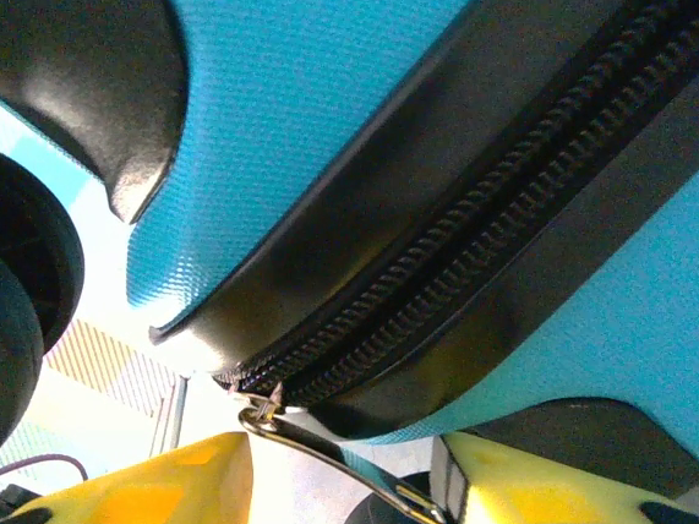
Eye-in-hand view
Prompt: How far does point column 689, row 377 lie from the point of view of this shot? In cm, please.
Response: 8 centimetres.

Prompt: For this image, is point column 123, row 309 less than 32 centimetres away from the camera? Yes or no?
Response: No.

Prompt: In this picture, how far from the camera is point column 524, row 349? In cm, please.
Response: 7 centimetres.

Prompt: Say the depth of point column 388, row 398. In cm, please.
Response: 7 centimetres.

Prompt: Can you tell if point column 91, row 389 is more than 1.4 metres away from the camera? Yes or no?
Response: No.

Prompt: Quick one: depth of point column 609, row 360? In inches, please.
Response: 3 inches.

